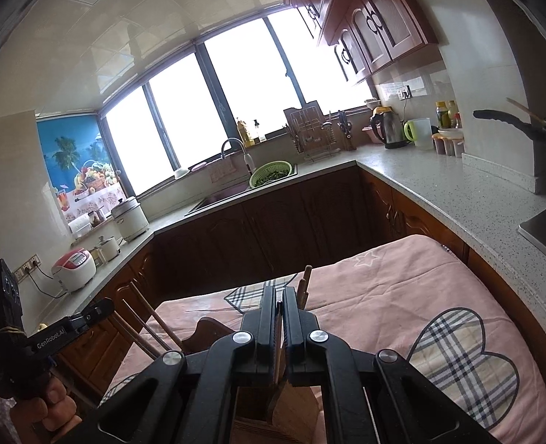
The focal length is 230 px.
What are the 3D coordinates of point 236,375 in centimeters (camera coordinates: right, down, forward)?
(-1.3, 5.1, 6.2)

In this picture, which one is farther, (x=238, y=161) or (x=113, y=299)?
(x=238, y=161)

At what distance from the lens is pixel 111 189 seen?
1.718m

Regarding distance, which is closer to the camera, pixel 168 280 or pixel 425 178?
pixel 425 178

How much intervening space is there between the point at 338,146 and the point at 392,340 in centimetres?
152.8

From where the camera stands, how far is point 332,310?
0.349 metres

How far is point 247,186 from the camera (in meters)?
1.545

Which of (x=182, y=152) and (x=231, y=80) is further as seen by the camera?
(x=182, y=152)

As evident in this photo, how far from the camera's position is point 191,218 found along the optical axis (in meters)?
1.374

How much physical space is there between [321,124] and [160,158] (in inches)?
57.89

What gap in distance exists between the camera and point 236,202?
1.319m

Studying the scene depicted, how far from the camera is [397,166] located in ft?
2.531

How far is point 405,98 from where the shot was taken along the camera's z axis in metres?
1.160

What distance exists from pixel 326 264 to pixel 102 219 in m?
1.774

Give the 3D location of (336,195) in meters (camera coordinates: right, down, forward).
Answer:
(0.364, -0.156, 1.253)

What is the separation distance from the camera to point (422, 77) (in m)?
0.861

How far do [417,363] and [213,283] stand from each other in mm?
1530

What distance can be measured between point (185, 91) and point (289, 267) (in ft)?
5.639

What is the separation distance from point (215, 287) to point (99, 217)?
114.2 cm

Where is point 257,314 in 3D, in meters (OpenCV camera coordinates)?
(-0.007, 0.041, 0.094)

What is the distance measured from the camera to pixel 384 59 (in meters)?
0.826

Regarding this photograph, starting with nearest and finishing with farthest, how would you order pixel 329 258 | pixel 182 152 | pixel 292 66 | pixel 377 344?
pixel 377 344
pixel 329 258
pixel 292 66
pixel 182 152

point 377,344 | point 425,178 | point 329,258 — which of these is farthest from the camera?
point 329,258
